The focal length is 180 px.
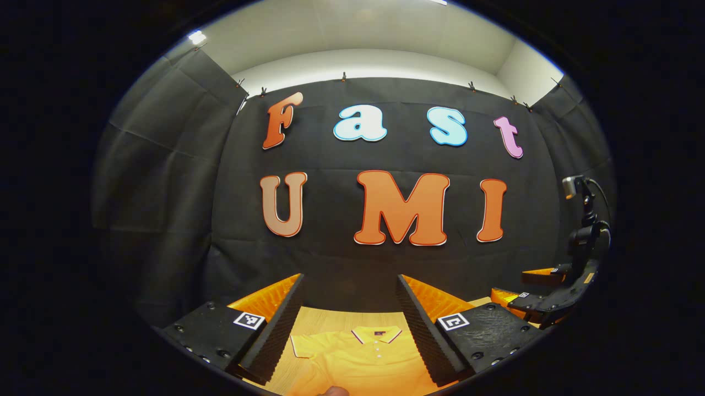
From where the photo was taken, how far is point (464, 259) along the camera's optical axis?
553 millimetres

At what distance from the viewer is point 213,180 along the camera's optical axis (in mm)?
765

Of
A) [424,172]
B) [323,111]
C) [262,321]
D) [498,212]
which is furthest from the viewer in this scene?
[323,111]

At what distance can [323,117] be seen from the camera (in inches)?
34.87

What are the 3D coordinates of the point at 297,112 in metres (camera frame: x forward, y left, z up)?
(0.939, 0.335, 0.636)

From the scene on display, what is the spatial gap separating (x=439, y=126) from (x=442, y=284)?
837mm

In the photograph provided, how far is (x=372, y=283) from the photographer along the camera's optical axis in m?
0.667

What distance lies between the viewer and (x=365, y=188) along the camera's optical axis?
718mm

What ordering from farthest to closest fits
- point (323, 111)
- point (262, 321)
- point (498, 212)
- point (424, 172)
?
point (323, 111), point (424, 172), point (498, 212), point (262, 321)

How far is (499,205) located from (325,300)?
871 mm

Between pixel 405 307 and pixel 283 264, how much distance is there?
78.0 cm

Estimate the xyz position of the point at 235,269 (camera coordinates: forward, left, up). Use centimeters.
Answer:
(69.5, 58.9, -39.1)

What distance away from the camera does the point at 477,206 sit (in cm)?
56.2

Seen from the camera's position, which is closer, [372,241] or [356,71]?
[372,241]

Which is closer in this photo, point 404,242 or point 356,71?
point 404,242

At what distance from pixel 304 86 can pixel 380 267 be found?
1.419 metres

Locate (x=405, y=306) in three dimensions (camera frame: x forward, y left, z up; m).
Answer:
(0.106, -0.041, -0.089)

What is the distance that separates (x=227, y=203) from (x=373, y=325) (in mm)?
942

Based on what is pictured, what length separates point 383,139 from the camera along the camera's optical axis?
0.781m

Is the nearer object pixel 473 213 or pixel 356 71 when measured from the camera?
pixel 473 213

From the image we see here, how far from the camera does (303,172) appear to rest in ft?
2.651

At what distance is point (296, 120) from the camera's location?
0.920 meters

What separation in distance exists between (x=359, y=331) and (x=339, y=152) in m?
0.864
